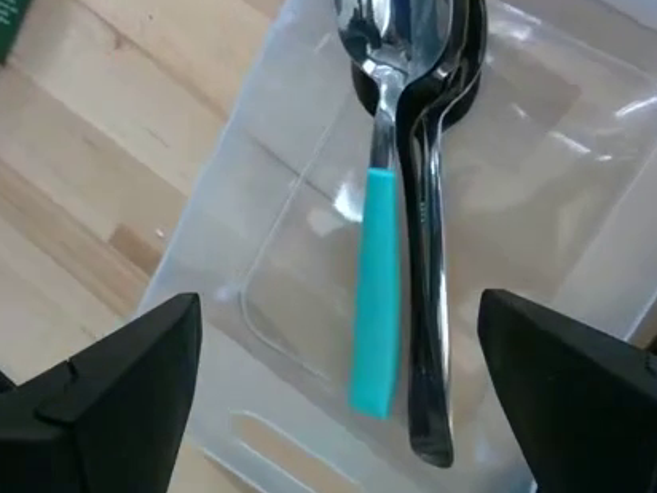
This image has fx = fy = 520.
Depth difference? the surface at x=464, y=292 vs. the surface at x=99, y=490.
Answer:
16.1 cm.
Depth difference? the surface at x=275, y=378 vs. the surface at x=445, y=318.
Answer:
3.5 cm.
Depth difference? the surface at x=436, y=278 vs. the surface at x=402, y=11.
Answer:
4.5 cm.
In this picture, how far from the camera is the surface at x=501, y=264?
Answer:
22.2 cm.
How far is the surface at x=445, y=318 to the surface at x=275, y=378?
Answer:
8.7 cm.
